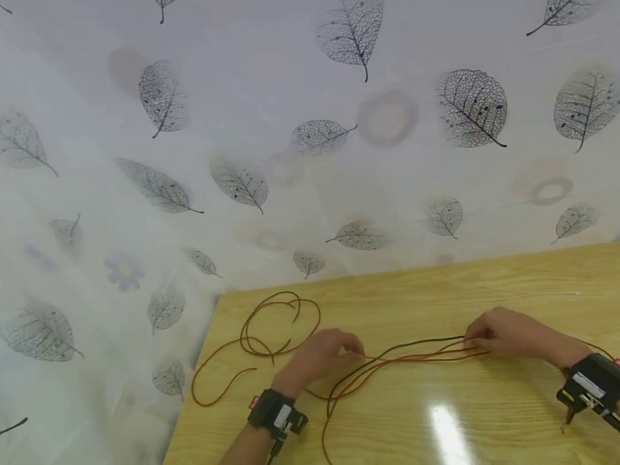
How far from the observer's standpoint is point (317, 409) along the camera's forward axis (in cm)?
55.8

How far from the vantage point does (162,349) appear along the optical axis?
623 millimetres

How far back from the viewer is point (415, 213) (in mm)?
635

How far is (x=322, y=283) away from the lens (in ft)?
2.589

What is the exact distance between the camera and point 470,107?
47.6 centimetres

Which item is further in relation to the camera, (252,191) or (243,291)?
(243,291)

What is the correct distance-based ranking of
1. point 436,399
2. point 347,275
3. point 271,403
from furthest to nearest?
point 347,275 → point 436,399 → point 271,403

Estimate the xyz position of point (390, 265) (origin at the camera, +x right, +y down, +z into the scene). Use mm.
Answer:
(198, 90, 745)

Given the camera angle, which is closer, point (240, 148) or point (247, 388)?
point (240, 148)

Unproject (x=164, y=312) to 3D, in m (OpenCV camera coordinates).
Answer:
(-0.319, 0.193, 0.675)

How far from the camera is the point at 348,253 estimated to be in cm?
72.3

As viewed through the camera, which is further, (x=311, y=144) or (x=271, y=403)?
(x=311, y=144)

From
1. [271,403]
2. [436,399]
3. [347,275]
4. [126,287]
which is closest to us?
[271,403]

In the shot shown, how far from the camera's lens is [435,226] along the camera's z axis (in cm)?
65.5

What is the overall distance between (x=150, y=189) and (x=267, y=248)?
10.79 inches

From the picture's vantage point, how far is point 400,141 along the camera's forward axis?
522 mm

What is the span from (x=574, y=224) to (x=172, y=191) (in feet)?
2.704

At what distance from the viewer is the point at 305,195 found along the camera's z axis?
1.996 ft

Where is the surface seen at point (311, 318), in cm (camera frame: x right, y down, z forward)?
(0.4, 22.2, 71.4)

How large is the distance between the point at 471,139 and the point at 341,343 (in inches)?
17.55

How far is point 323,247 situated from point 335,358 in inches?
10.71

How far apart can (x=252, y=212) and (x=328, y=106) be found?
0.273m

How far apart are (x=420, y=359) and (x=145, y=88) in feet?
2.255
